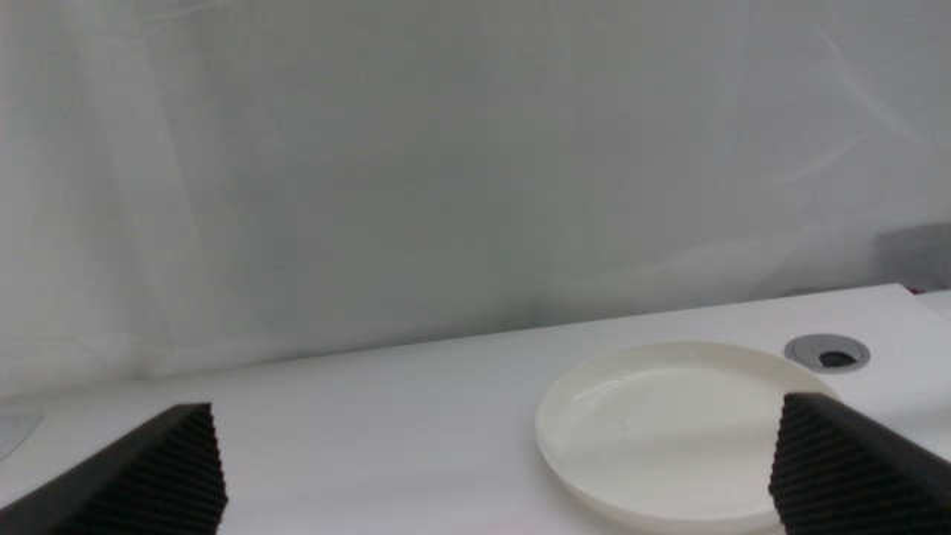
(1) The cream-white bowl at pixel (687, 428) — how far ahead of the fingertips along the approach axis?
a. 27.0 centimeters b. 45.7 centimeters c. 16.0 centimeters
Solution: a. 27.0 centimeters
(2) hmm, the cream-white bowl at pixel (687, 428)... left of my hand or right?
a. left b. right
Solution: b. right
